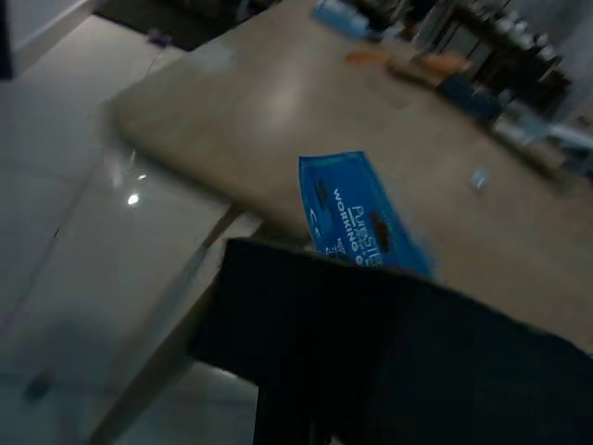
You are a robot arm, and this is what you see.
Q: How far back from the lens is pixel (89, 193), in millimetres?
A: 1173 mm
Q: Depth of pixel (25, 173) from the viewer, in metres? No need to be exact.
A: 1.11 m
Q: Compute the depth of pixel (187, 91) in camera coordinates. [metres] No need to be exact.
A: 0.28 m
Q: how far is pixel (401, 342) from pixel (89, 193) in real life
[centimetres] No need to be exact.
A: 130 cm
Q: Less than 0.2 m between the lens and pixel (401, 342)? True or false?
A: true
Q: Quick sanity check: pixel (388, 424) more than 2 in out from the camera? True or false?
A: true
